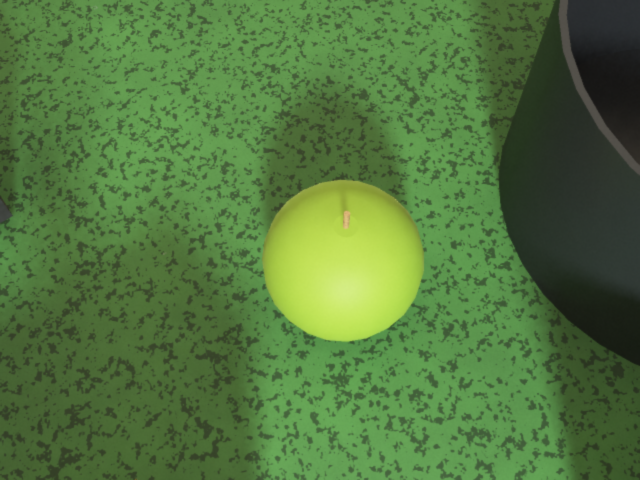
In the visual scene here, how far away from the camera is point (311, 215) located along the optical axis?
0.990 feet

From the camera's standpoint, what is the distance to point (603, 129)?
25.8cm

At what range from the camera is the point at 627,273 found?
0.289 m

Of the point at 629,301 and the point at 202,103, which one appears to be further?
the point at 202,103

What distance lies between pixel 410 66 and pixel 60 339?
231 mm

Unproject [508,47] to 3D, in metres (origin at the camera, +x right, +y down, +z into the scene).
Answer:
(0.106, -0.108, 0.421)

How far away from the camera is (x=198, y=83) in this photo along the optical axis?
408 mm

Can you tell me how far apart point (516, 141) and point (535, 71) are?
0.126ft

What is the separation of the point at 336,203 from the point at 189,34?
17.6 cm

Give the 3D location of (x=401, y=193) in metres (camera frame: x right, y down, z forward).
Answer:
(0.041, -0.023, 0.379)

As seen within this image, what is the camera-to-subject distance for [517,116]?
350 millimetres

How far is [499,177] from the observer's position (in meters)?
0.381

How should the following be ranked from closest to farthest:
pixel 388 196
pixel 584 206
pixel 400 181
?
pixel 584 206, pixel 388 196, pixel 400 181

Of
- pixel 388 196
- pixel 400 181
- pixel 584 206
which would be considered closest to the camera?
pixel 584 206

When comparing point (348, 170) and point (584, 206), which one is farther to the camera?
point (348, 170)

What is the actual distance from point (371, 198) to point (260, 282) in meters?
0.078

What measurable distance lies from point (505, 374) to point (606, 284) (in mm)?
63

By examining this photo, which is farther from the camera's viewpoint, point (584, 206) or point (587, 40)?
point (587, 40)

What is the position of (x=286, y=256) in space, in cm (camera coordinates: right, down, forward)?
(-1.3, 0.7, 30.1)

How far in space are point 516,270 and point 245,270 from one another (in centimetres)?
13.0

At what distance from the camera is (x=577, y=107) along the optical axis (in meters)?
0.268

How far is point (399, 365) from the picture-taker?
0.339 metres

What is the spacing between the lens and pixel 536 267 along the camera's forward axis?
34.9 centimetres
